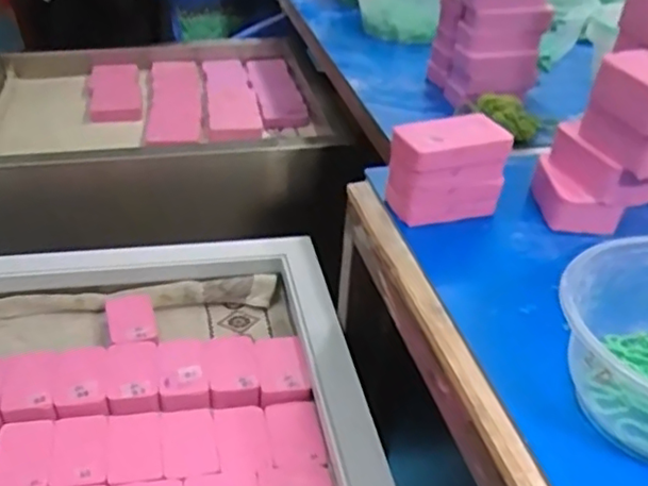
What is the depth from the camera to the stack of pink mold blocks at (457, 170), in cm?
47.7
